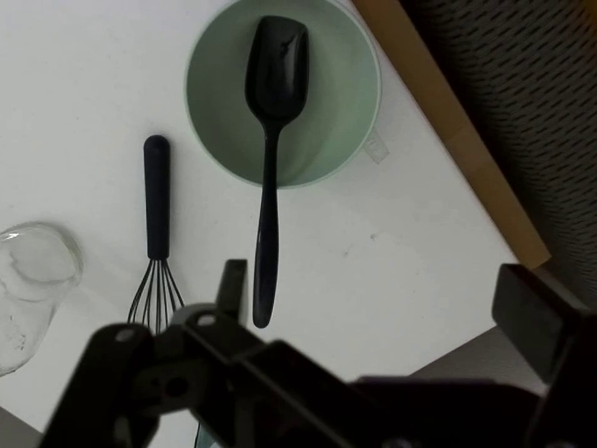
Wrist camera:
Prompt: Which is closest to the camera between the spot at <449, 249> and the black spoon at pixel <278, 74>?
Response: the black spoon at pixel <278, 74>

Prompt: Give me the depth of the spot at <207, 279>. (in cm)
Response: approx. 50.0 cm

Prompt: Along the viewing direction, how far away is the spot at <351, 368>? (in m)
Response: approx. 0.560 m

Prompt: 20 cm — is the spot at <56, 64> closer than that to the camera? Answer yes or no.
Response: no

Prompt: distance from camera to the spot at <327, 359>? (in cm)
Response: approx. 55.4 cm

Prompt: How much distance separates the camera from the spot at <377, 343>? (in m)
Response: approx. 0.545 m

